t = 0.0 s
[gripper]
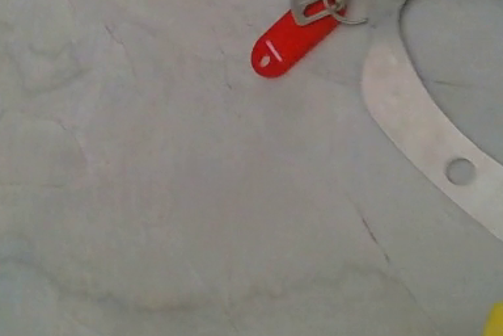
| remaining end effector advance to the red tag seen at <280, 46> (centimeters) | 15 |
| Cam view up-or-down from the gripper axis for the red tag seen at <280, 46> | up |
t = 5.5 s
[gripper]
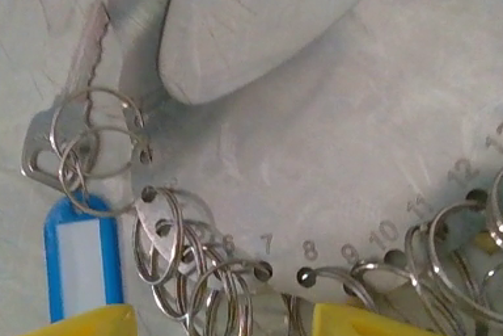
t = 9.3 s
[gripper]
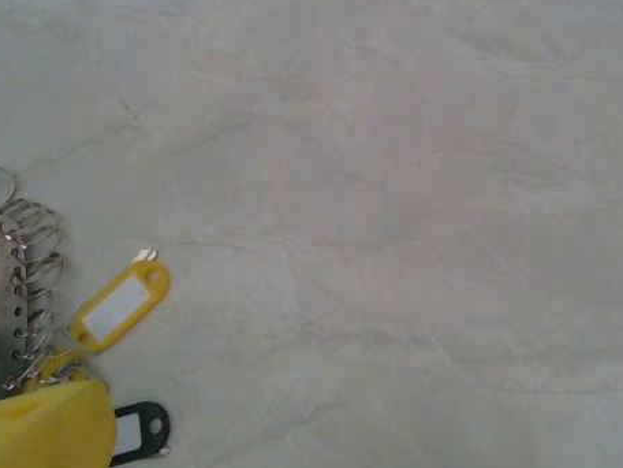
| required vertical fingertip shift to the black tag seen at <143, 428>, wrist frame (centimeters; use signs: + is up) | -11 |
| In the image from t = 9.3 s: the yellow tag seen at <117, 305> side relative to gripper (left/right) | left |
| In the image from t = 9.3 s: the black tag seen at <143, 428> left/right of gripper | left |
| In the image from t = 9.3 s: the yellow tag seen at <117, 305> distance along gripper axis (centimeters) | 13 |
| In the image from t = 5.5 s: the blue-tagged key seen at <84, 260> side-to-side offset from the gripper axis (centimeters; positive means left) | 4 |
